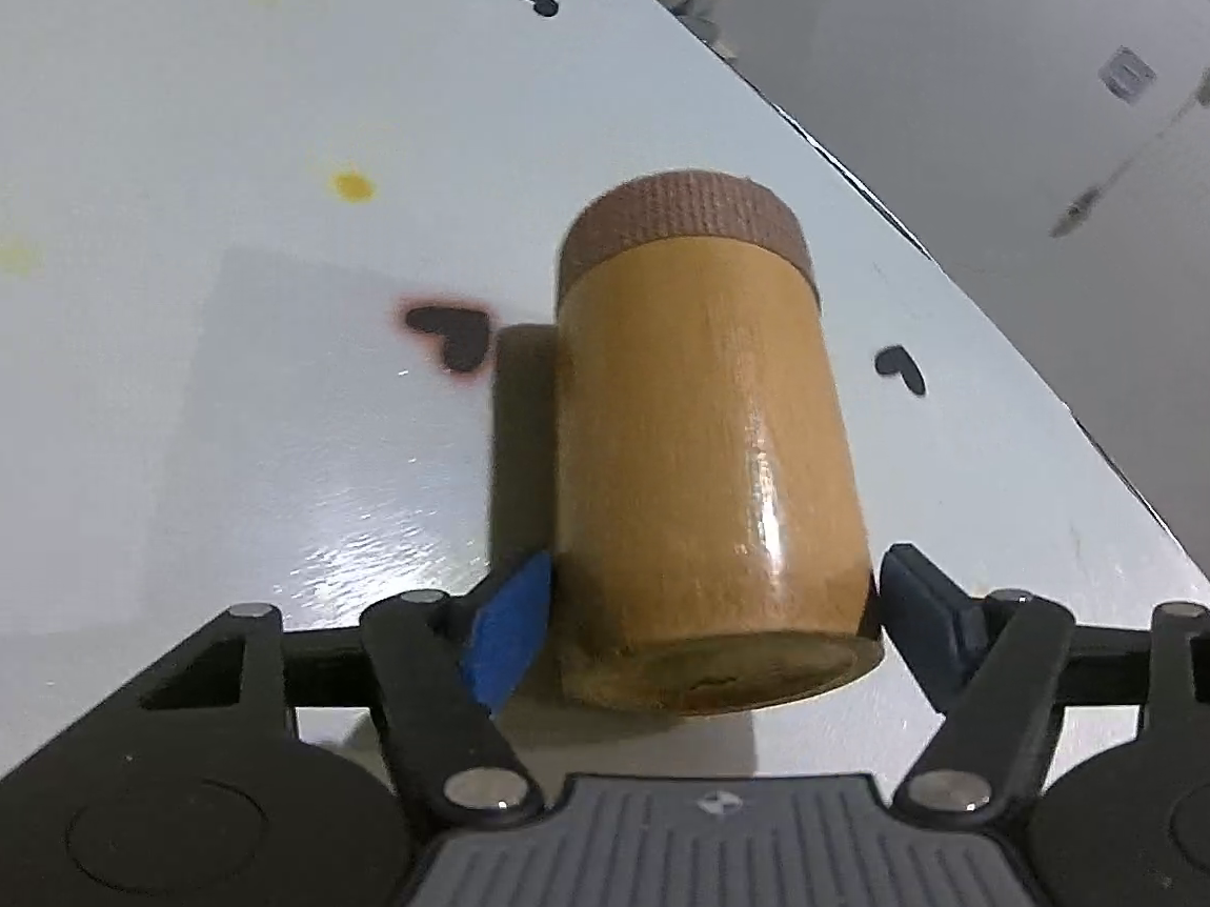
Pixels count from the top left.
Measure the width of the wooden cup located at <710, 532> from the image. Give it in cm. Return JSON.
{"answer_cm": 5.8}

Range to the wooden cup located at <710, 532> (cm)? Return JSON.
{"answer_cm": 13.4}

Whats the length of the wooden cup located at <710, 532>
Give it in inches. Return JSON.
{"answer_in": 4.6}

